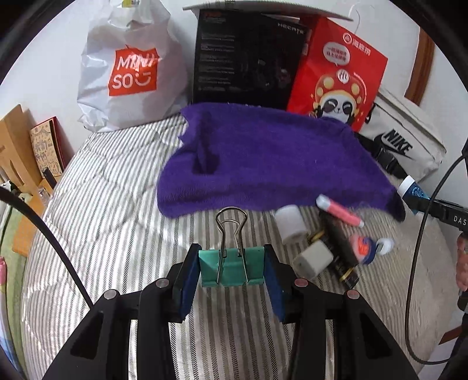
Between the pink tube at (340,210) and the black box at (245,61), the nearer to the camera turns out to be the pink tube.
In this image, the depth of the white plug at (313,258) is roughly 14.5 centimetres.
In the comparison between the black tube at (339,242) and the red panda bag at (339,76), the closer to the camera is the black tube.
